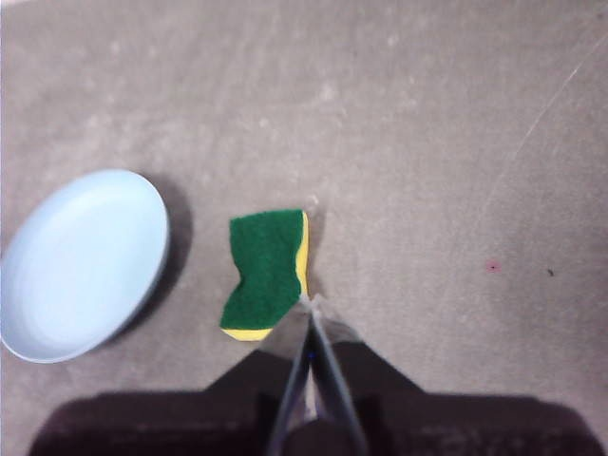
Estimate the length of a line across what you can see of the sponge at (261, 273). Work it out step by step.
True size: about 5.6 cm
Edge pixels: (238, 271), (305, 278)
Size in pixels = sqrt((305 - 238)^2 + (278 - 271)^2) = 67 px
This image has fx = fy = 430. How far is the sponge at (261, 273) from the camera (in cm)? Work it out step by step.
Distance = focal length * true size / size in pixels = 430 * 5.6 / 67 = 35.9 cm
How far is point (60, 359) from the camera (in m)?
0.372
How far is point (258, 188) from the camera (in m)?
0.422
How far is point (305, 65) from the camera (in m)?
0.479
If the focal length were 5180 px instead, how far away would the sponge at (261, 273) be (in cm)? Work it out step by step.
Distance = focal length * true size / size in pixels = 5180 * 5.6 / 67 = 433.0 cm
